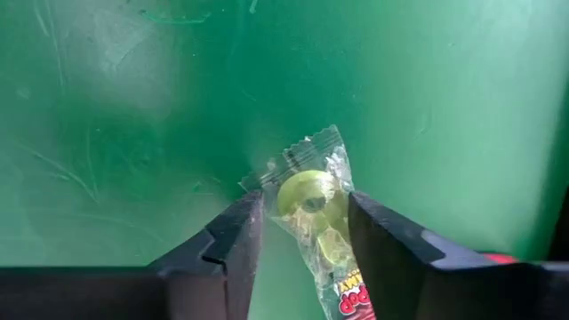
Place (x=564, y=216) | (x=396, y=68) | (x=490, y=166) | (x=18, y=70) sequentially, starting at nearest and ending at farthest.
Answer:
(x=18, y=70), (x=396, y=68), (x=490, y=166), (x=564, y=216)

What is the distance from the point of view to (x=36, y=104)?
0.248ft

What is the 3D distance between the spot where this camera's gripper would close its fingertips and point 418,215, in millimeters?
49

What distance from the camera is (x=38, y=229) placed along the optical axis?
89 millimetres

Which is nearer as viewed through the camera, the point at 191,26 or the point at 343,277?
the point at 191,26

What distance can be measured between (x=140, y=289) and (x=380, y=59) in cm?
8.8

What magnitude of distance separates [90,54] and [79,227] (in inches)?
2.12

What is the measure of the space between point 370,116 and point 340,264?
2.08 inches

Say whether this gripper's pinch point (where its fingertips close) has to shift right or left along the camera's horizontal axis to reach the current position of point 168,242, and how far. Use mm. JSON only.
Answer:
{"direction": "left", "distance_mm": 51}

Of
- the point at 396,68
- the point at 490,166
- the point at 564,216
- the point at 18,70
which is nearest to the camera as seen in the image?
the point at 18,70

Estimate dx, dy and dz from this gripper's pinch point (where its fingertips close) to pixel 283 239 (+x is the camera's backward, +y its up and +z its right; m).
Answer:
(-0.001, -0.012, -0.010)

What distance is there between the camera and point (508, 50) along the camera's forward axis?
0.100 meters

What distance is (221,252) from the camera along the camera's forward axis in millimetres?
63

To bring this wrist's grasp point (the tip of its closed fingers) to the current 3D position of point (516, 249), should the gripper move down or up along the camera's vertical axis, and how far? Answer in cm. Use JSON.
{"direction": "down", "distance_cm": 2.8}

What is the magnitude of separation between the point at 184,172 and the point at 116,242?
34 millimetres

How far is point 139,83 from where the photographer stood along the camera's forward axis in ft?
0.259

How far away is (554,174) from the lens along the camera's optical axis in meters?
0.131

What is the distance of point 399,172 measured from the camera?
11.1cm

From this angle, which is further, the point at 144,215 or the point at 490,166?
the point at 490,166

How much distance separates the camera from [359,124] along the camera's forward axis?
0.099m

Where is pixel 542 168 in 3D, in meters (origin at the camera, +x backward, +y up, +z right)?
(-0.127, -0.005, 0.116)

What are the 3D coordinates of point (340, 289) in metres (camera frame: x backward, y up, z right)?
(-0.103, -0.047, 0.020)

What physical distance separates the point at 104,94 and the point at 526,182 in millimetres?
168

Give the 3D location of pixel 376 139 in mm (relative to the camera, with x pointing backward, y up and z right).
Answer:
(-103, 7, 33)

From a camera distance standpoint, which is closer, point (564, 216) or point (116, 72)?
point (116, 72)

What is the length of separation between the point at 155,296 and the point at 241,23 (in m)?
0.069

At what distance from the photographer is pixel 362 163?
10.5 cm
